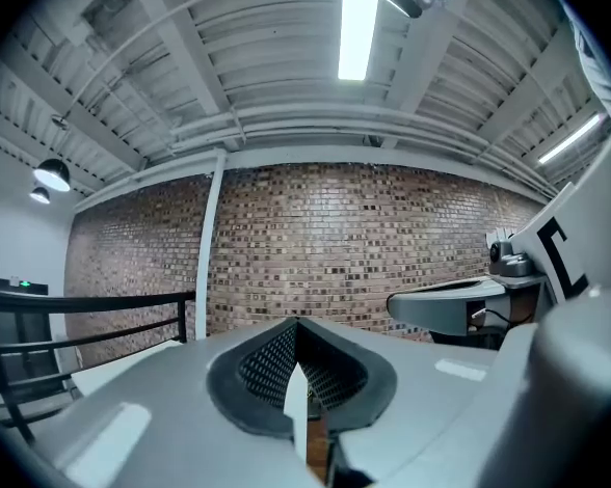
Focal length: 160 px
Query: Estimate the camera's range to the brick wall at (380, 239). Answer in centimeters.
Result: 142.0 centimeters
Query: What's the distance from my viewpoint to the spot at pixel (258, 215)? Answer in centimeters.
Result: 148.0 centimeters
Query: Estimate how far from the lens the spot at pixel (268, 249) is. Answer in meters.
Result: 1.411 meters
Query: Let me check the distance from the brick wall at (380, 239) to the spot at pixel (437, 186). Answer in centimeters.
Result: 111.3 centimeters
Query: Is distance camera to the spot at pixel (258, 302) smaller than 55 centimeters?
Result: nope
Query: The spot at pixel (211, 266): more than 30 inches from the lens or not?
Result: yep
